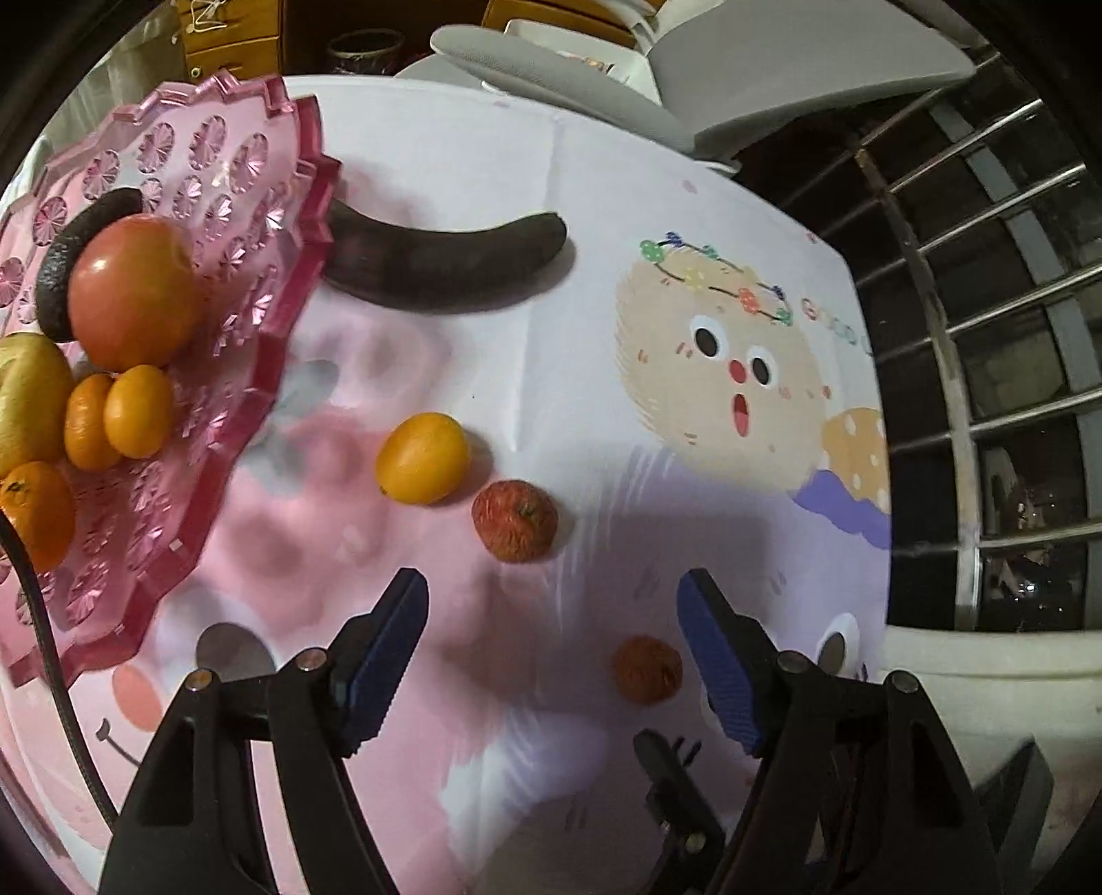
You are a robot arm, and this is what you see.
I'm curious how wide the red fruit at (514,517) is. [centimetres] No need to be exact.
3 centimetres.
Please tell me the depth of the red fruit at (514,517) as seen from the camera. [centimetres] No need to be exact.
15 centimetres.
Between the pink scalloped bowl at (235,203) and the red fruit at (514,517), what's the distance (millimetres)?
187 millimetres.
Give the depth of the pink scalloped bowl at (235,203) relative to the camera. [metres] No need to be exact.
0.12 metres.
